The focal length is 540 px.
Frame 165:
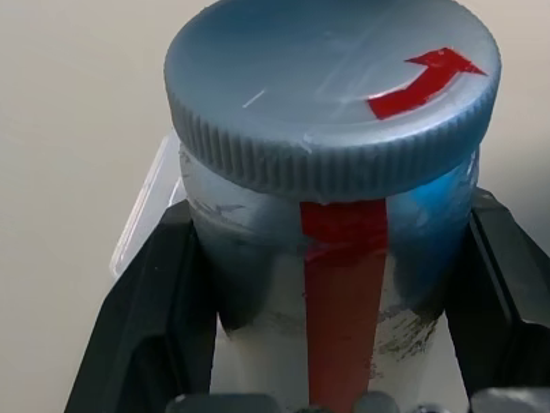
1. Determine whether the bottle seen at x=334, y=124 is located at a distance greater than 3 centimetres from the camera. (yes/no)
Yes
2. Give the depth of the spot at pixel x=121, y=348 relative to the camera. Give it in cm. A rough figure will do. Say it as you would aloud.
Eight centimetres
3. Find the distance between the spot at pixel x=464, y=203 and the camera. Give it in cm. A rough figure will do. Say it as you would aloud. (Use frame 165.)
Nine centimetres
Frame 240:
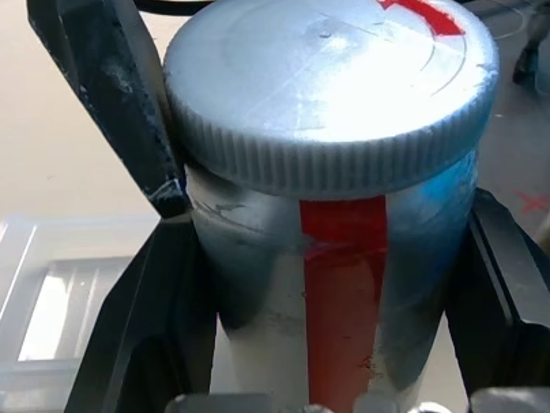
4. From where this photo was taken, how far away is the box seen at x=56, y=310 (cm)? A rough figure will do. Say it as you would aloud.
Thirty centimetres
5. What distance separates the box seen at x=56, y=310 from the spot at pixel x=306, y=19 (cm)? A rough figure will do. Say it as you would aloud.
Twenty-six centimetres
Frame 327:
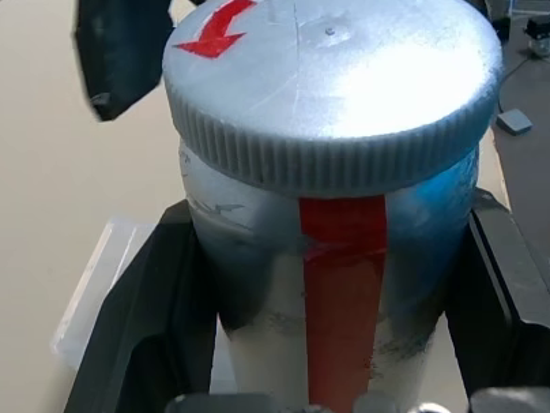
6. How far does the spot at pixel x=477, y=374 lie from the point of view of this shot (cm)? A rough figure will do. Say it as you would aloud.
Nine centimetres
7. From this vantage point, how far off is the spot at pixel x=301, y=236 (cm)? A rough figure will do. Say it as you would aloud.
Eight centimetres
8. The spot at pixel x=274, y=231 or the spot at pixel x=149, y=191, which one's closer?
The spot at pixel x=274, y=231
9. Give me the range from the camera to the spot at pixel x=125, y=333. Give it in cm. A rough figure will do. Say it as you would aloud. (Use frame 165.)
Eight centimetres
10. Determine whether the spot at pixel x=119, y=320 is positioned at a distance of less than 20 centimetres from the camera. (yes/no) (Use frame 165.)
Yes
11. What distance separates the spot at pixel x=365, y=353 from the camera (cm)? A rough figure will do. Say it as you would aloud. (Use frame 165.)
Ten centimetres
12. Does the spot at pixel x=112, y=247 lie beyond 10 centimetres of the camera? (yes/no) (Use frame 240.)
Yes
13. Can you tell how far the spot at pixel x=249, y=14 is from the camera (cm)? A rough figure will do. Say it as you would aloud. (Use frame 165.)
Nine centimetres
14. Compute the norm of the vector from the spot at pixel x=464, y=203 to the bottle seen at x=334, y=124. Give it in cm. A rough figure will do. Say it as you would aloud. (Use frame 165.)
Three centimetres
